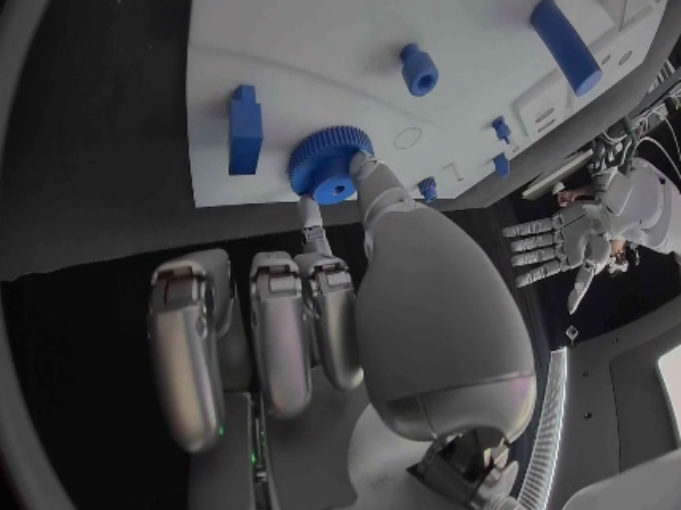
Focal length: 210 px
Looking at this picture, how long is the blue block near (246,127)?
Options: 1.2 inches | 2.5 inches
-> 1.2 inches
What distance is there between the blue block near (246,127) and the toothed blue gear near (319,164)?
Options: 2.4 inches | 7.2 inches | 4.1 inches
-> 2.4 inches
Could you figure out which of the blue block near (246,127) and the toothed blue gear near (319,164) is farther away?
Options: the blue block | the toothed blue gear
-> the toothed blue gear
